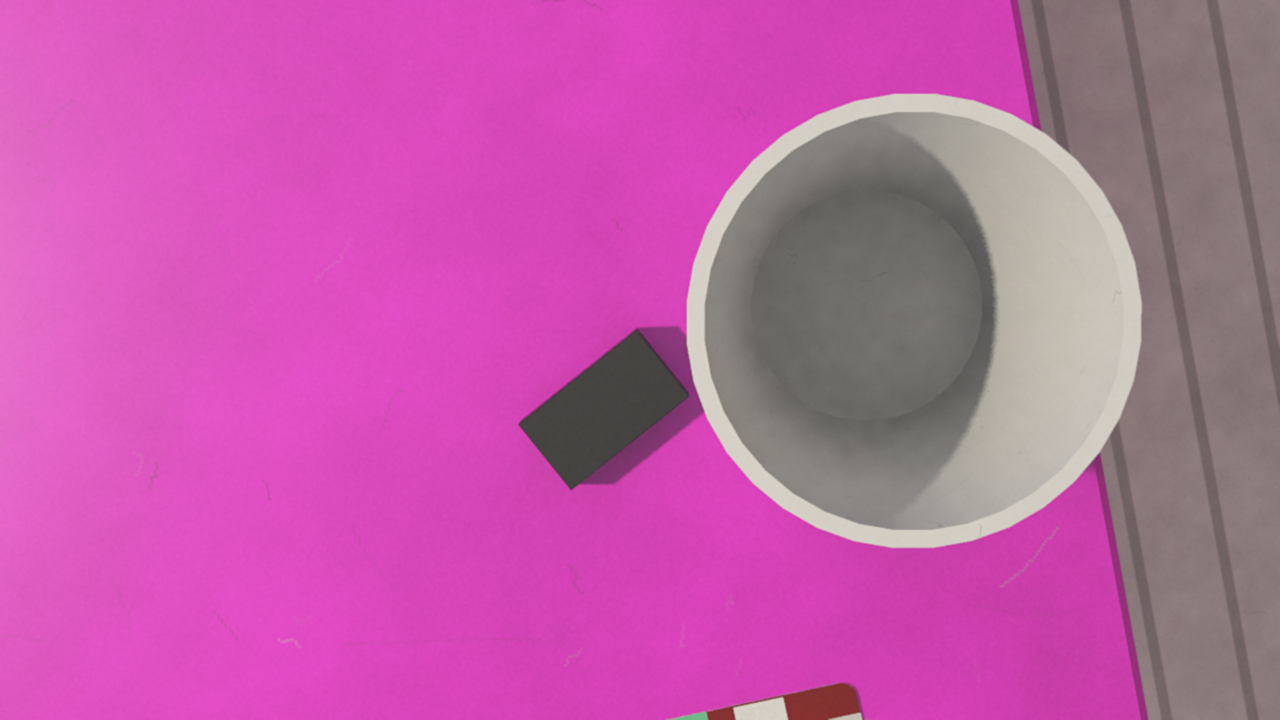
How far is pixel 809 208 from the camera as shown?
1.509 ft

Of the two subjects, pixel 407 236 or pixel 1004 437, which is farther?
pixel 407 236

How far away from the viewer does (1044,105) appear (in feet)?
3.62

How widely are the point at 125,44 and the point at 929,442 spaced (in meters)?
0.18

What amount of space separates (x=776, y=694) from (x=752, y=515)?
1.51 inches

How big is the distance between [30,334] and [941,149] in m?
0.20

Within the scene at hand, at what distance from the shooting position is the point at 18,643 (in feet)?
1.54

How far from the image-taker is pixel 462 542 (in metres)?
0.47

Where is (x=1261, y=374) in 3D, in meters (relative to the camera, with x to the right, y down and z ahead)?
(0.311, 0.007, 1.112)

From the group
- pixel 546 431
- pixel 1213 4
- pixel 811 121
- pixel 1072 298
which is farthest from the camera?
pixel 1213 4

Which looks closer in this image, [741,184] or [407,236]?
[741,184]

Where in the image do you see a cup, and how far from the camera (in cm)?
[913,320], 46.1 cm

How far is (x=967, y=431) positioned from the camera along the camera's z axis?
429 mm

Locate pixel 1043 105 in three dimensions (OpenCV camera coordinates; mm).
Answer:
(200, -126, 1105)

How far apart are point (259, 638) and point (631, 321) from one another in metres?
0.10

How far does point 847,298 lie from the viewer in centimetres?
46.1

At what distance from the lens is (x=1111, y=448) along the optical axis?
1.11m

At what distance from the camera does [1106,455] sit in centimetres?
111.4
